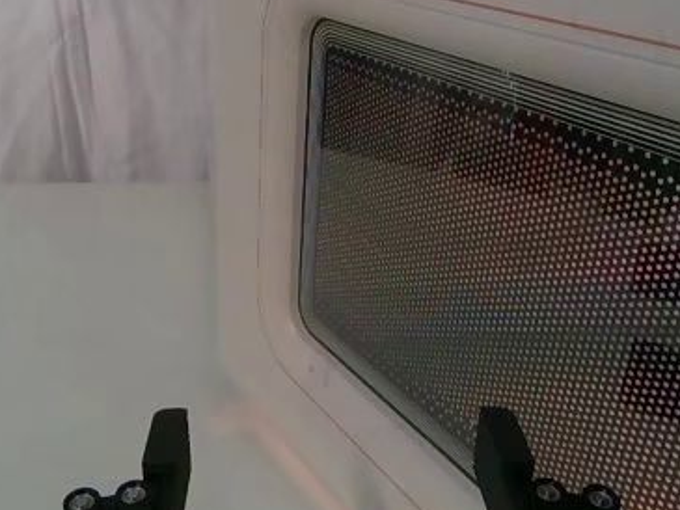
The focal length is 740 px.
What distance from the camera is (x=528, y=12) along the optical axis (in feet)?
0.56

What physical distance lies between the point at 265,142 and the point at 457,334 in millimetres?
110

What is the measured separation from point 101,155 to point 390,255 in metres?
0.48

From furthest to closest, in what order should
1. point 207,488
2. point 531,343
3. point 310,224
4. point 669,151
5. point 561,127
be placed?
point 207,488 > point 310,224 > point 531,343 > point 561,127 > point 669,151

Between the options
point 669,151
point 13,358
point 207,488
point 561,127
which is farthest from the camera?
point 13,358

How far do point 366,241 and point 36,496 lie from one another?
0.611ft

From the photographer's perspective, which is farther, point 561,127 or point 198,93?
point 198,93

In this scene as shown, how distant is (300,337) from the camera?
1.012 ft

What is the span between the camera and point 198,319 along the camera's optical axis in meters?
0.45

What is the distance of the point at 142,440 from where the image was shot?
1.159 ft

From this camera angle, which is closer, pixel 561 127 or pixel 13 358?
pixel 561 127

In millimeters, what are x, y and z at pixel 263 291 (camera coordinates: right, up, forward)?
(-33, -15, 323)

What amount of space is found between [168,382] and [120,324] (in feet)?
0.22

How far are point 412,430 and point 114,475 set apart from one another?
5.81 inches

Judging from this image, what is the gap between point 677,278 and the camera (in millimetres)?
172

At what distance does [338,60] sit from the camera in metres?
0.25

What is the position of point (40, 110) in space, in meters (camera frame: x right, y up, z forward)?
(-0.270, 0.130, 0.639)

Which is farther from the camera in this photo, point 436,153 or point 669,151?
point 436,153

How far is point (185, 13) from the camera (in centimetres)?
62.2

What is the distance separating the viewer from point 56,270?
0.49 metres

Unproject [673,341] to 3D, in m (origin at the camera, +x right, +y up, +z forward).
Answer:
(0.076, -0.020, 0.177)

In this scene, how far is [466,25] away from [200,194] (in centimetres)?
45.2

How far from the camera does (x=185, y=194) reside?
0.61 meters
